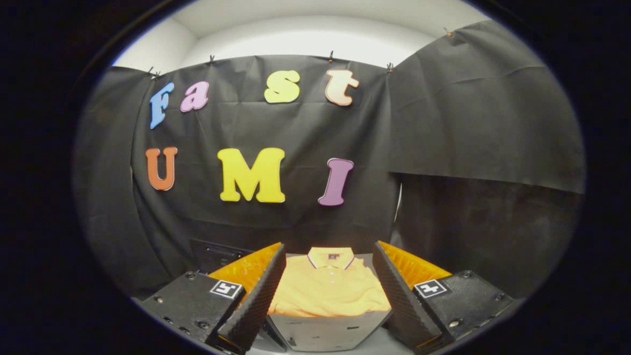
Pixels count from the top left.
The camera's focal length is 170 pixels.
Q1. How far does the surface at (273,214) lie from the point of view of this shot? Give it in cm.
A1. 88.6 cm from the camera.

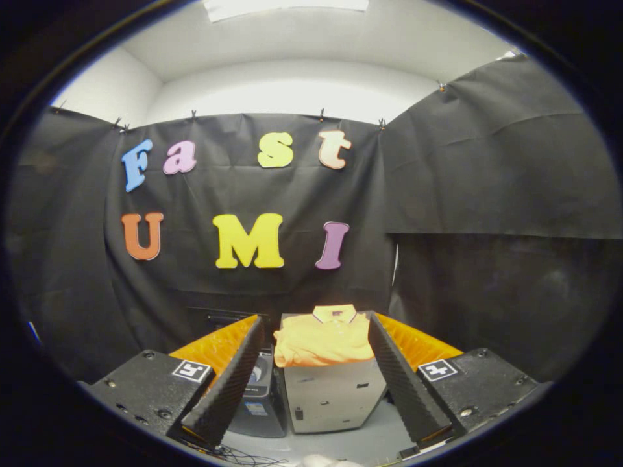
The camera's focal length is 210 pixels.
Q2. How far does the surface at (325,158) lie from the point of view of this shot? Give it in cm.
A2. 107.6 cm from the camera.

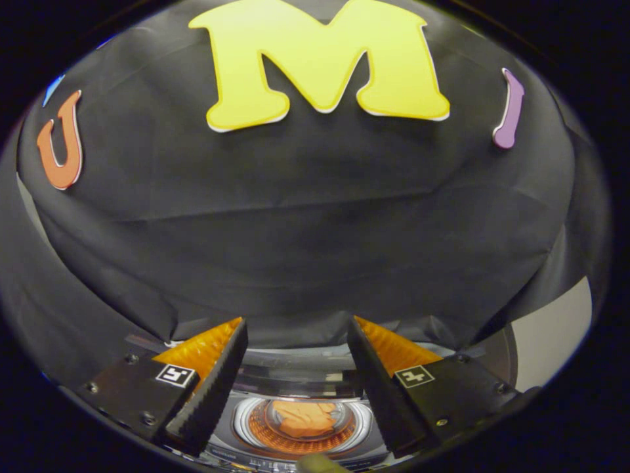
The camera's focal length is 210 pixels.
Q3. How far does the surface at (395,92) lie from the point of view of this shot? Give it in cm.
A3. 21.8 cm from the camera.

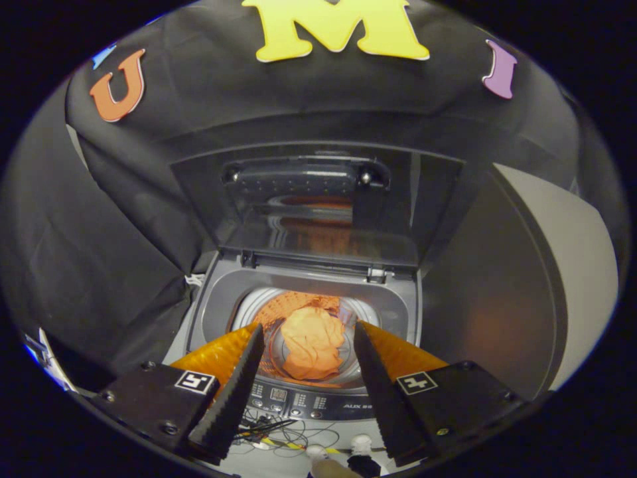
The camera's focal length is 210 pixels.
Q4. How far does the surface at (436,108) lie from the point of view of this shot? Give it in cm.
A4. 35.8 cm from the camera.

